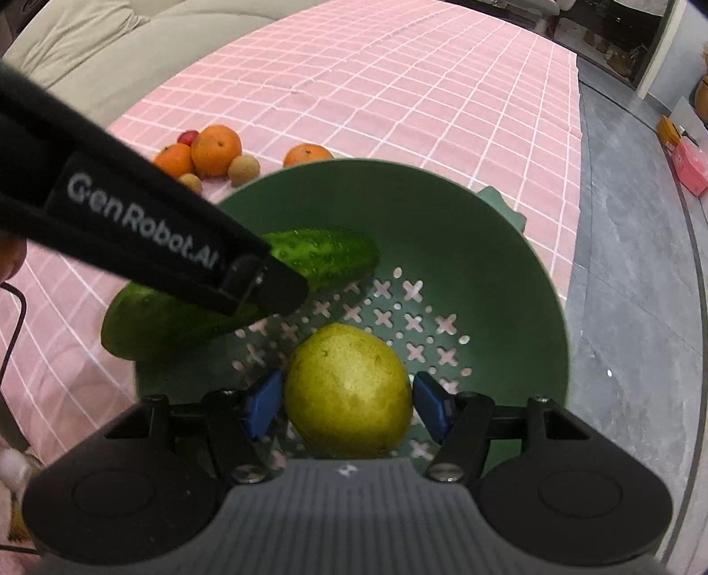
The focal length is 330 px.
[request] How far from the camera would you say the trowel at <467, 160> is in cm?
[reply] No trowel in view, so I can't say.
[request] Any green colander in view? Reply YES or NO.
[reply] YES.
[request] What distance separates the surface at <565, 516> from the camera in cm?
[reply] The surface at <565, 516> appears at a camera distance of 3.8 cm.
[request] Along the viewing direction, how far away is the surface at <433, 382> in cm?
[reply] Measured from the camera, the surface at <433, 382> is 12.0 cm away.
